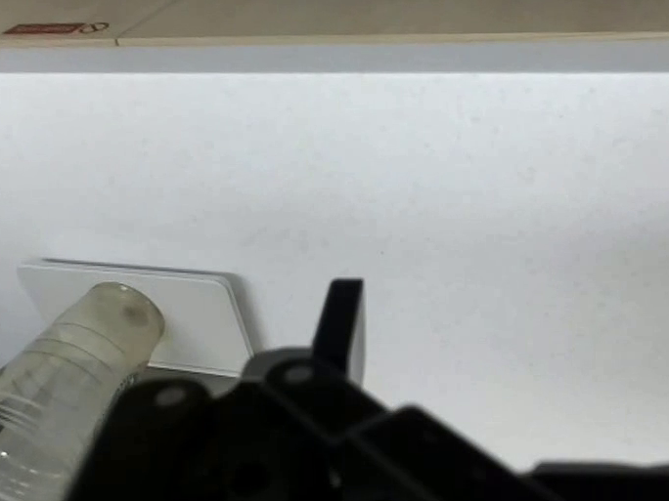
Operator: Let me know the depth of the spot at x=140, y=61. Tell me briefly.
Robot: 0.472 m.
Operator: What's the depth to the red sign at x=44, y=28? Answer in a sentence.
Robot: The depth is 0.555 m.
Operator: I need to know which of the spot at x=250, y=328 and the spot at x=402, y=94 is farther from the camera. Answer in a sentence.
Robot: The spot at x=250, y=328, it's more distant.
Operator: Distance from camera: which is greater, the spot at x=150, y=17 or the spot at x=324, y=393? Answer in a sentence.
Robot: The spot at x=150, y=17 is farther.
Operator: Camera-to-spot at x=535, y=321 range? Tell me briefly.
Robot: Maybe 0.480 m.
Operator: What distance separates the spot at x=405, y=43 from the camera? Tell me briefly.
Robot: Approximately 0.441 m.
